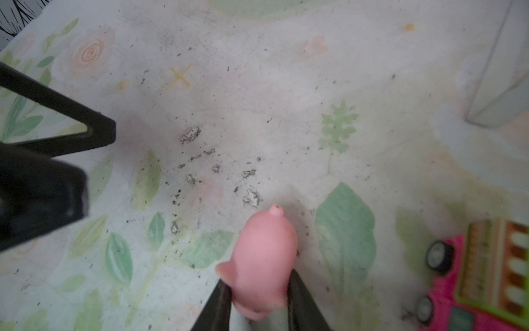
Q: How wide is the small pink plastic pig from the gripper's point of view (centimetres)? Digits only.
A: 3.5
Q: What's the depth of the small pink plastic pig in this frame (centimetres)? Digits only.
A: 7.9
